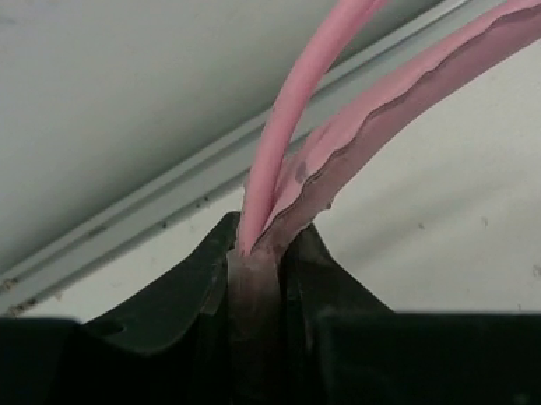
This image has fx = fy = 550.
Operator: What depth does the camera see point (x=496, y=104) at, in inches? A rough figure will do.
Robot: 15 inches
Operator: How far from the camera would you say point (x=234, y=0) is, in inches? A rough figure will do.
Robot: 15 inches
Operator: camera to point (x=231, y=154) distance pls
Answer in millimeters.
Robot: 488 millimeters
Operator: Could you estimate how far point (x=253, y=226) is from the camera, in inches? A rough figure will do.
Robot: 4 inches
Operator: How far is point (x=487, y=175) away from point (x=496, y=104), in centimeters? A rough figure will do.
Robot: 5 centimeters
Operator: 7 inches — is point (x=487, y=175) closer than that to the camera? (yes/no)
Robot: No
